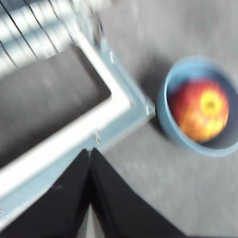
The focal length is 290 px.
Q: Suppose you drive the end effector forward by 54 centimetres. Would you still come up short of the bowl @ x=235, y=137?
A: No.
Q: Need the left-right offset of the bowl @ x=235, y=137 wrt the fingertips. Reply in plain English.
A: With respect to the gripper tips, the lateral displacement of the bowl @ x=235, y=137 is 0.183 metres right.
